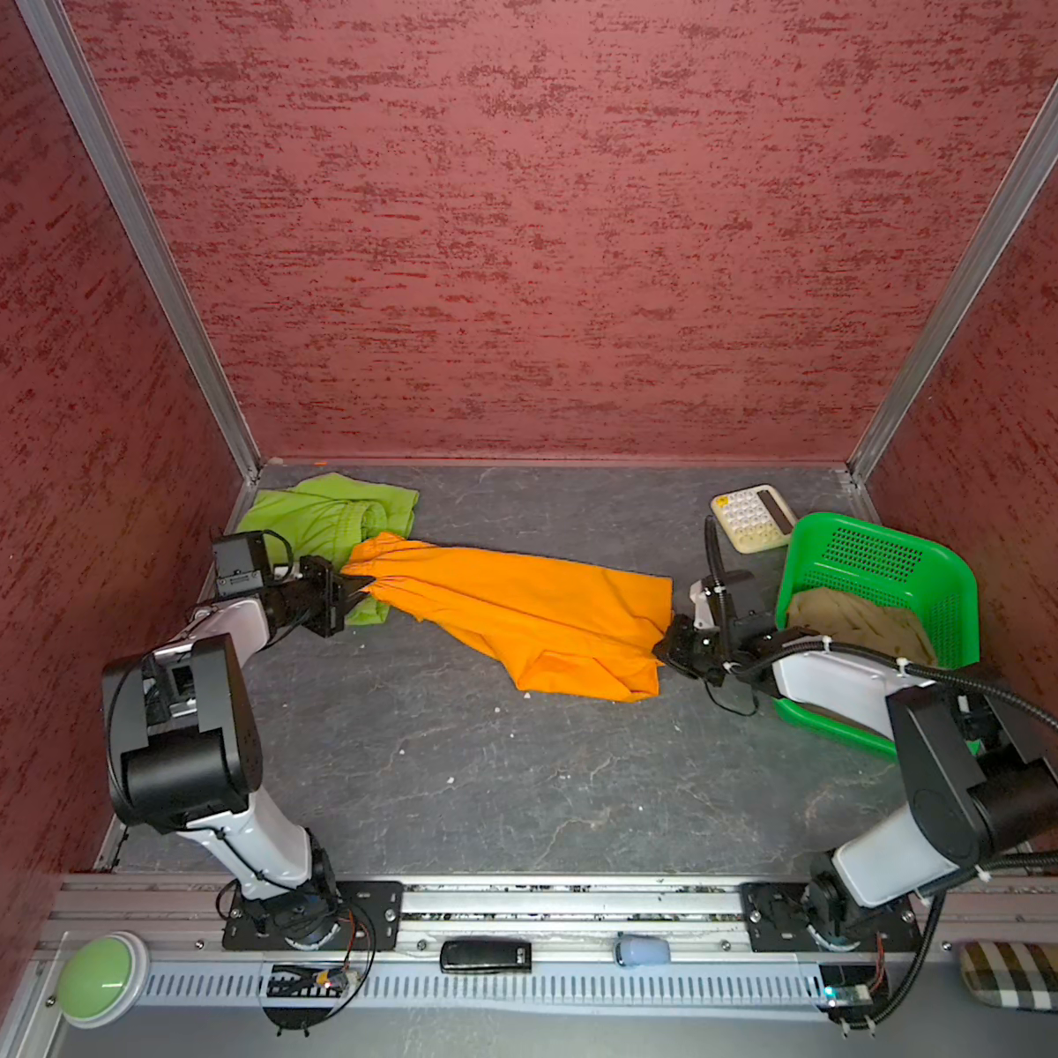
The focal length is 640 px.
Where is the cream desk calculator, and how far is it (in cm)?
(755, 519), 113.9 cm
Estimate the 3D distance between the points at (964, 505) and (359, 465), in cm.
105.3
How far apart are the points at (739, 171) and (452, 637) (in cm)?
77.2
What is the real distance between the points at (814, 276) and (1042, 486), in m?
0.43
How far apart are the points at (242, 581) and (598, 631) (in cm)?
50.2
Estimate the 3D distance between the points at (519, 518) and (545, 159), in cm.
57.4
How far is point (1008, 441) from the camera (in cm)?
90.9
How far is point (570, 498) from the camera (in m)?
1.20
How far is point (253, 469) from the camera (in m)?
1.27
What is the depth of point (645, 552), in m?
1.11
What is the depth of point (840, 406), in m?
1.19
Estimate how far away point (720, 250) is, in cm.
94.9
